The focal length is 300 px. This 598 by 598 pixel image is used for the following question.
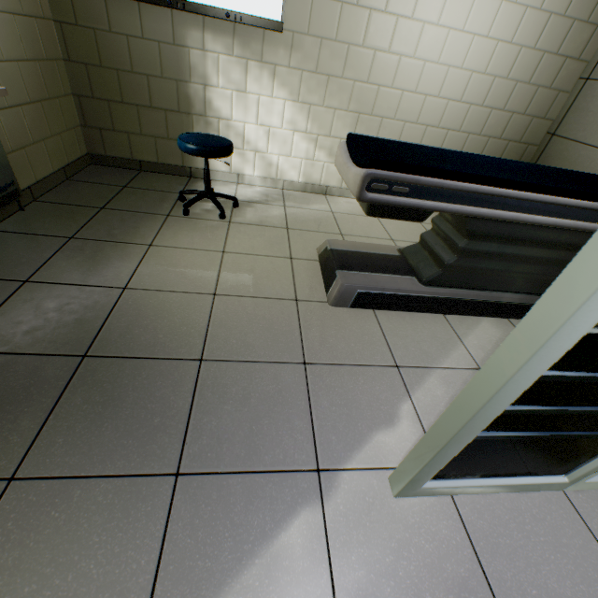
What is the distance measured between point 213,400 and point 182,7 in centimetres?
298

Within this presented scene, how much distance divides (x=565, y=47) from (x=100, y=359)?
4555 mm

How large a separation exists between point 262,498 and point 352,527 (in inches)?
12.4

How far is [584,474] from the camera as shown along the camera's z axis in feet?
3.63

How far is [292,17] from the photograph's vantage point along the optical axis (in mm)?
2523

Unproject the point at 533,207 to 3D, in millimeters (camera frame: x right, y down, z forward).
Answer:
(1320, -514, 1687)

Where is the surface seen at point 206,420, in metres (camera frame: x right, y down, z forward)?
(-0.37, 0.48, 1.20)

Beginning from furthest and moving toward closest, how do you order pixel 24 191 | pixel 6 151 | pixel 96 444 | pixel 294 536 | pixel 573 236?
pixel 24 191
pixel 6 151
pixel 573 236
pixel 96 444
pixel 294 536

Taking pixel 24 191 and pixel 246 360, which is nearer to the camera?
pixel 246 360

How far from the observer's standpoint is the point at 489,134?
3.25 m

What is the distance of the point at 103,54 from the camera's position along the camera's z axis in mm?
2570

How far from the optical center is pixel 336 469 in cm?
113

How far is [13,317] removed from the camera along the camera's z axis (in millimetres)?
1438

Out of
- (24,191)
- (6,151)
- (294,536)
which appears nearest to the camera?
(294,536)

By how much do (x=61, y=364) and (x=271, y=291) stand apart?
1.10 metres

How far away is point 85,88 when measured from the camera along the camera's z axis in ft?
8.87

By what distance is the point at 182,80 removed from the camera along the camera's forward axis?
2.73m

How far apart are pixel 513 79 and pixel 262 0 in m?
2.48

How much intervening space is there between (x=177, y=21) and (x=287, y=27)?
0.91 meters

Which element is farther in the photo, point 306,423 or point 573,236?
point 573,236

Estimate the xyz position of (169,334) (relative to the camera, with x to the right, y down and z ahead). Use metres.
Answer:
(-0.65, 0.18, 1.51)

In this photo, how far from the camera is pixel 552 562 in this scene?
1.01 m

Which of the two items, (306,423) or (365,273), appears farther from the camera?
(365,273)
